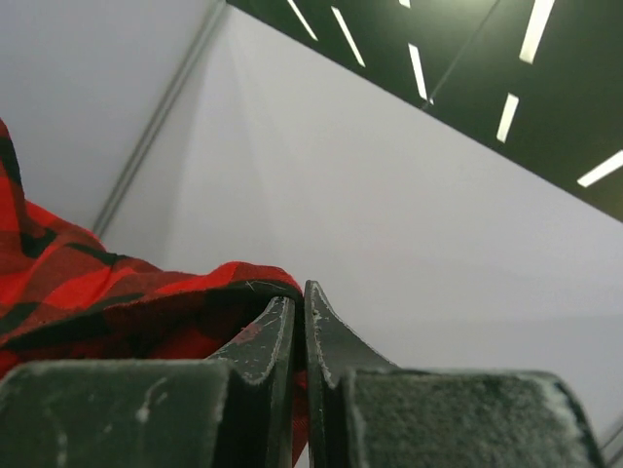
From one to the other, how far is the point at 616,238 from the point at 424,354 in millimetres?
402

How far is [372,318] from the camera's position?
805 millimetres

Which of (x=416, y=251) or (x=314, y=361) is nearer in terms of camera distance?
(x=314, y=361)

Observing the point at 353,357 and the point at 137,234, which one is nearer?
the point at 353,357

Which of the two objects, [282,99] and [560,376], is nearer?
[560,376]

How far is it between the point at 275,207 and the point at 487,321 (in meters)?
0.51

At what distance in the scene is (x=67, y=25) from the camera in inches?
29.88

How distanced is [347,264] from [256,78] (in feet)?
1.71

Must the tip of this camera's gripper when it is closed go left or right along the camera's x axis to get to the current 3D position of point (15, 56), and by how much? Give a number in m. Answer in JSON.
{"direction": "left", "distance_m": 0.562}

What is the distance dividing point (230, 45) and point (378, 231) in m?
0.63

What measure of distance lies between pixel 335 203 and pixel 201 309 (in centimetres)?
72.7

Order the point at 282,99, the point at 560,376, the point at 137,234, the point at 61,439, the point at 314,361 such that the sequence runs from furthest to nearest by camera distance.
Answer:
the point at 137,234, the point at 282,99, the point at 560,376, the point at 314,361, the point at 61,439

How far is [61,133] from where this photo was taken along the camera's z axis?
87.0cm

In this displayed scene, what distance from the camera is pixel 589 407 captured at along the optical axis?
65.7cm

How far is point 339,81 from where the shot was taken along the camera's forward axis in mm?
874

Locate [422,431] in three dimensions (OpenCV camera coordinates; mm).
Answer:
(9, 16, 31)

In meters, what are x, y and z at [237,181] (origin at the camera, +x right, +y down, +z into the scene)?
(-0.185, -0.138, 0.951)

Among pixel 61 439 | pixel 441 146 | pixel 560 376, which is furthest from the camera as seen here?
pixel 441 146

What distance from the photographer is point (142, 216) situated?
41.31 inches

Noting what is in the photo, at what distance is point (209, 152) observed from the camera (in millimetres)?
986

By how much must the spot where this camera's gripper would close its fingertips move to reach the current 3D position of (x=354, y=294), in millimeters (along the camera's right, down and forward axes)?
(97, 103, 673)

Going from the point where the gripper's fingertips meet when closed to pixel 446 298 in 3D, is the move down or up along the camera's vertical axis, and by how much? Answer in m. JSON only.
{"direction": "down", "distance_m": 0.102}

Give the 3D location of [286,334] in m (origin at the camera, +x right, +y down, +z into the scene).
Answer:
(-0.006, 0.024, 0.094)

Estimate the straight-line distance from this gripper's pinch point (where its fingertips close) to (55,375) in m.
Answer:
0.12

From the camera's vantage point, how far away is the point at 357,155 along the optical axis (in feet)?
2.77

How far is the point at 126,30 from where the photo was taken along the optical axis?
851mm

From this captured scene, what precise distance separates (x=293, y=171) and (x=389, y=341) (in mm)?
437
